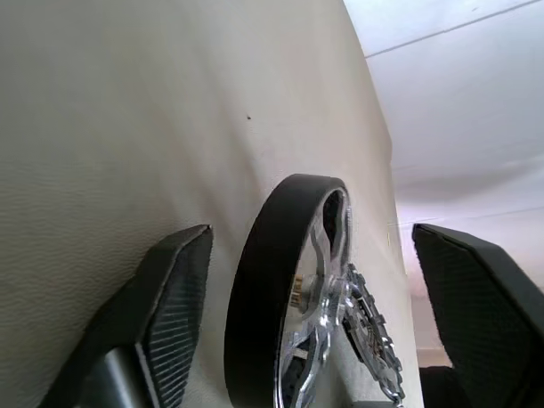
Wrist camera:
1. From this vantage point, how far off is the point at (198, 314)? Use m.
0.086 m.
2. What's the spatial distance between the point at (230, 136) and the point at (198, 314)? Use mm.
74 mm.
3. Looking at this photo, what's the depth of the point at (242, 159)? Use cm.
14.3 cm.
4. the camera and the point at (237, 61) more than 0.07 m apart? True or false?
True.
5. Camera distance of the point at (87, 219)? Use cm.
7.6 cm.
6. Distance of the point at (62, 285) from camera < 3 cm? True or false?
False.
